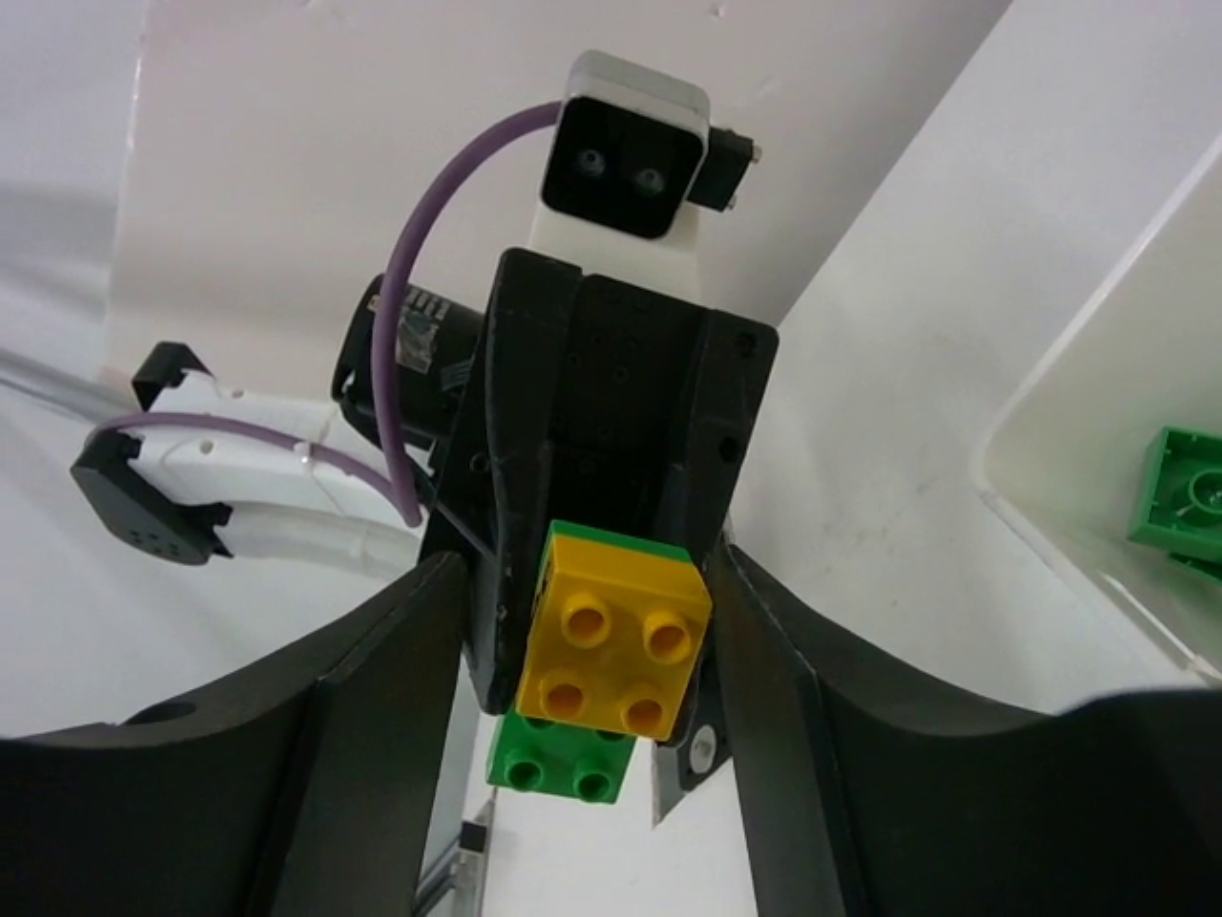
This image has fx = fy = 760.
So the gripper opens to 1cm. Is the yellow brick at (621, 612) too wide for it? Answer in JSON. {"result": true}
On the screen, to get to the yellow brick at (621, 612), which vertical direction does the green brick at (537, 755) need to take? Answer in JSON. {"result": "up"}
